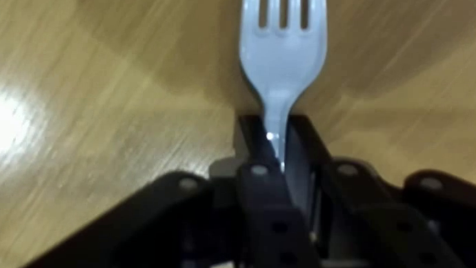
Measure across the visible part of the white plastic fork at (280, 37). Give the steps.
Real span ≈ 2.7 cm
Endpoints: (240, 37), (326, 37)
Apparent span = 326 - 240 = 86 px
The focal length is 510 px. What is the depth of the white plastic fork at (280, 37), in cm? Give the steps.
Distance = focal length × real span / apparent span = 510 × 2.7 / 86 = 16.0 cm
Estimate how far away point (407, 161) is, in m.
0.184
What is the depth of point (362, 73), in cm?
17.4
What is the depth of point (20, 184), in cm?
18.8
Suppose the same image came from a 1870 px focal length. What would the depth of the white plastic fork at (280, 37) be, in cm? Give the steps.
Distance = focal length × real span / apparent span = 1870 × 2.7 / 86 = 58.7 cm
